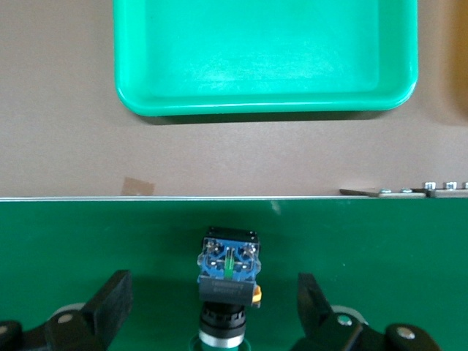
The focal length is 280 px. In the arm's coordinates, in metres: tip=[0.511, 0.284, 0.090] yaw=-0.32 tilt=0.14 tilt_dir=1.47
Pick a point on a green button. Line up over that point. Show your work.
Green button: at (228, 272)
Spot straight below the gripper: (217, 279)
Offset right in the image ~ 0.007 m
Offset up in the image ~ 0.011 m
Image right, in the arm's axes = (cos(yaw), sin(yaw)) = (cos(-0.32), sin(-0.32)) = (0.949, -0.315)
Image up, in the arm's axes = (-sin(yaw), cos(yaw)) = (0.315, 0.949)
Move = offset right * image right + offset up * image up = 0.007 * (0.949, -0.315) + 0.011 * (0.315, 0.949) = (0.010, 0.008) m
New position = tip + move = (0.511, 0.284) + (0.010, 0.008) = (0.521, 0.292) m
Distance to move = sqrt(0.010**2 + 0.008**2) = 0.013 m
Lined up before the move (within 0.02 m)? 0.013 < 0.02, so yes
